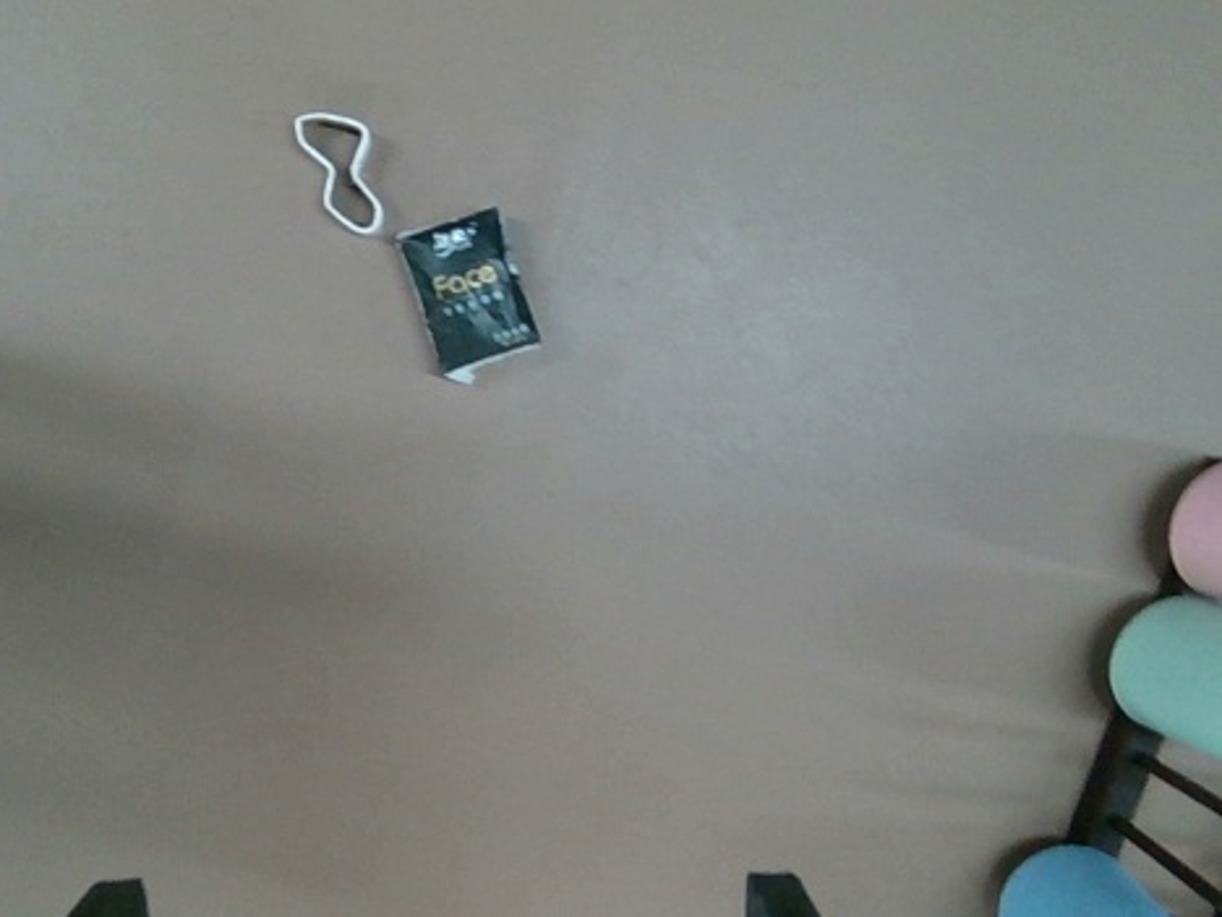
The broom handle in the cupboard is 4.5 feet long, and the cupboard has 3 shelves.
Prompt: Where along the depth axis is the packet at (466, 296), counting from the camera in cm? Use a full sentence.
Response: The depth of the packet at (466, 296) is 51 centimeters.

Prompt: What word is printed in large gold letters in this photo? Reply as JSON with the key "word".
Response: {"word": "Face"}

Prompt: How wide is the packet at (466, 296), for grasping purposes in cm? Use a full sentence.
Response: The packet at (466, 296) is approximately 5 centimeters in width.

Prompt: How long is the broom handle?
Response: The broom handle is 4.5 feet long.

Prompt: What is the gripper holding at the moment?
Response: Nothing, it's empty

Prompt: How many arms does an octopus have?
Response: An octopus has eight arms.

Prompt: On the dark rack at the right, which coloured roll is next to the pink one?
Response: The light green one

